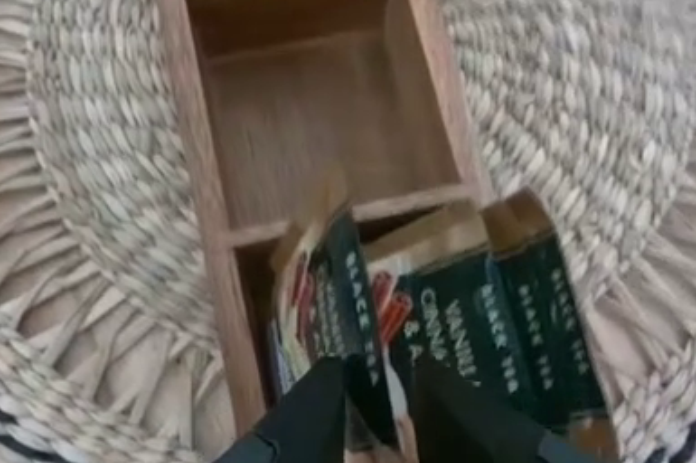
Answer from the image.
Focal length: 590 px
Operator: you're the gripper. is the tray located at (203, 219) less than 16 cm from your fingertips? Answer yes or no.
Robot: yes
